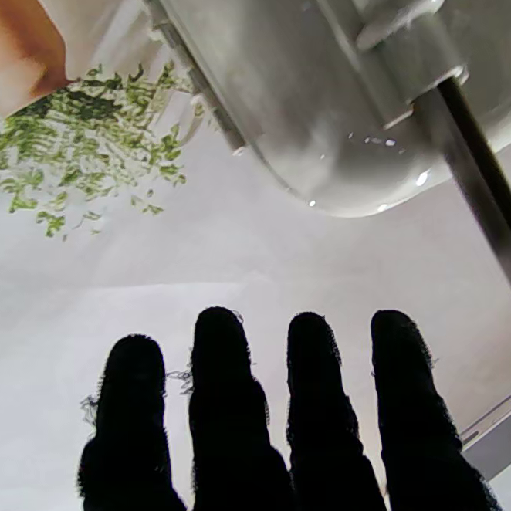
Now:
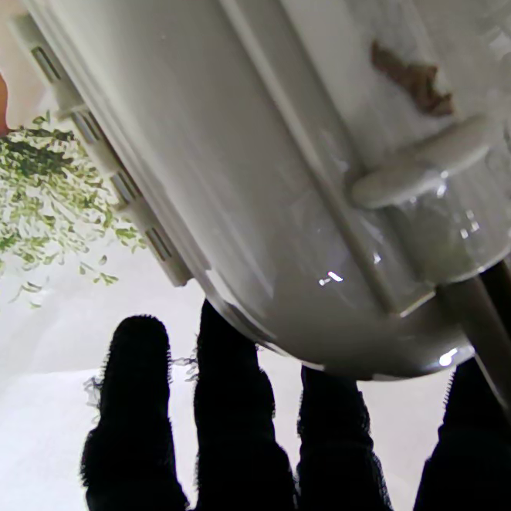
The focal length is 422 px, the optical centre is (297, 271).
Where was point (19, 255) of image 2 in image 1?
[81, 188]
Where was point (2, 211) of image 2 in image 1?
[66, 150]
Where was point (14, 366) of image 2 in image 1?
[80, 281]
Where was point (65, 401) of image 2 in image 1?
[123, 311]
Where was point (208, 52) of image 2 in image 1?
out of view
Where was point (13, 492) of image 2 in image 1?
[84, 385]
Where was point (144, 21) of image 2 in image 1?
out of view
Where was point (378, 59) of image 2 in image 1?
out of view
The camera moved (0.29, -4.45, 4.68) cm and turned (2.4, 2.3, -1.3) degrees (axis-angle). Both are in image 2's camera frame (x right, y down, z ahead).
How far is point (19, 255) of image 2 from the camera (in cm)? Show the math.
Match in image 1: (81, 188)
Lens distortion: small
Without the rotation = (81, 188) rotated by (-2.4, -2.3, 1.3) degrees = (63, 200)
Disparity in y = 200 - 255 = -55 px
Pixels from centre = 200 - 271 = -71 px
Depth = (focal length * move down - pixels from centre * move ahead) / disparity = (422 * (-4.45) - (-71) * 4.68) / (-55) = (-1877.9 - (-332.28)) / (-55) = -1545.62 / (-55) = 28.1 cm
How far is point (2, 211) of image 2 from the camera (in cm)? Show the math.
Match in image 1: (66, 150)
Lens distortion: small
Without the rotation = (66, 150) rotated by (-2.4, -2.3, 1.3) degrees = (49, 161)
Disparity in y = 161 - 211 = -50 px
Pixels from centre = 161 - 271 = -110 px
Depth = (focal length * move down - pixels from centre * move ahead) / disparity = (422 * (-4.45) - (-110) * 4.68) / (-50) = (-1877.9 - (-514.8)) / (-50) = -1363.1 / (-50) = 27.3 cm
